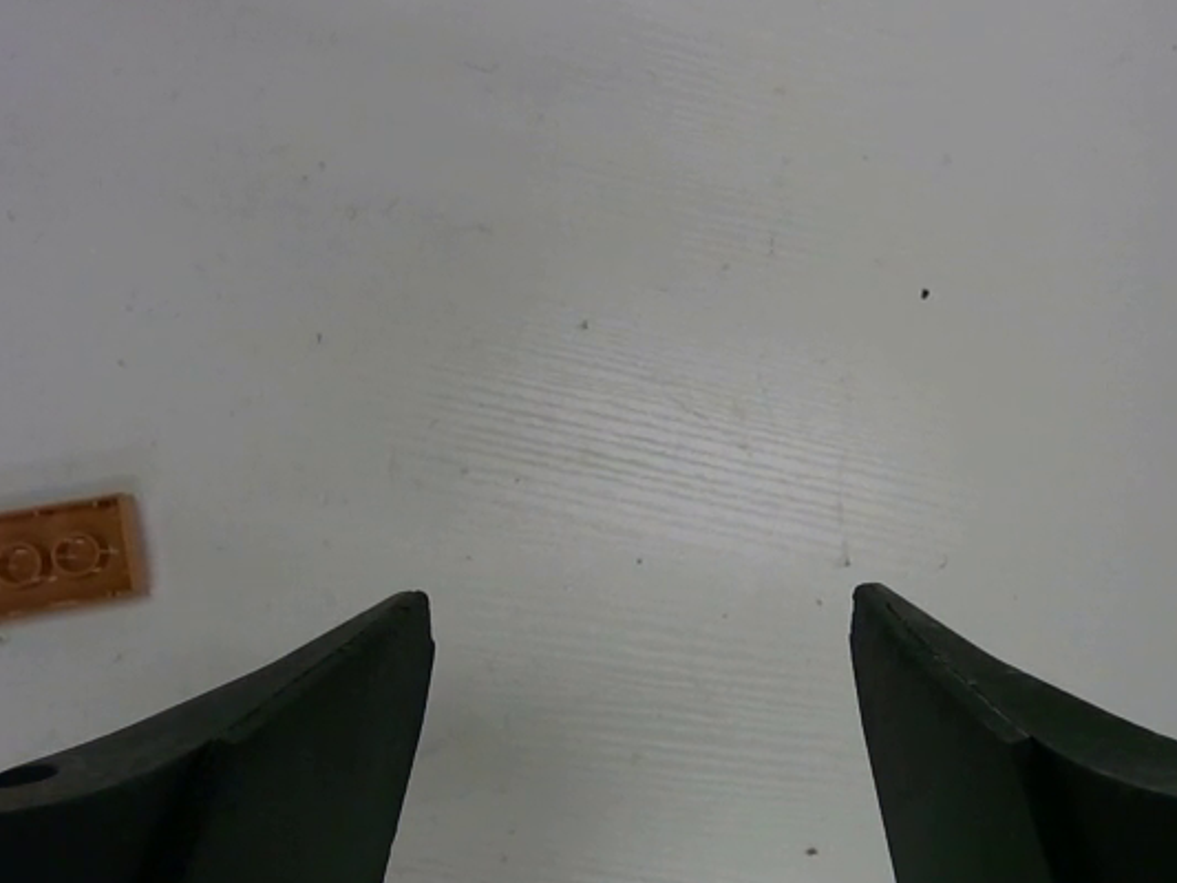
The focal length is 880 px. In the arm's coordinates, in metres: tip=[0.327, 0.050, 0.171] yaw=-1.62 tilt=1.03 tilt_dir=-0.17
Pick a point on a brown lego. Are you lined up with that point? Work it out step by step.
Brown lego: at (60, 555)
Spot straight below the gripper: (578, 614)
Offset right in the image ≈ -0.156 m
Offset up in the image ≈ 0.019 m
Image right, in the arm's axes = (cos(yaw), sin(yaw)) = (cos(-1.62), sin(-1.62)) = (-0.049, -0.999)
Image up, in the arm's axes = (-sin(yaw), cos(yaw)) = (0.999, -0.049)
Move = offset right × image right + offset up × image up = -0.156 × (-0.049, -0.999) + 0.019 × (0.999, -0.049) = (0.027, 0.155) m
Goal = tip + move = (0.327, 0.050) + (0.027, 0.155) = (0.354, 0.205) m
Distance to move = √(0.027² + 0.155²) = 0.157 m
Lined up (within 0.02 m)? 0.157 ≥ 0.02, so no
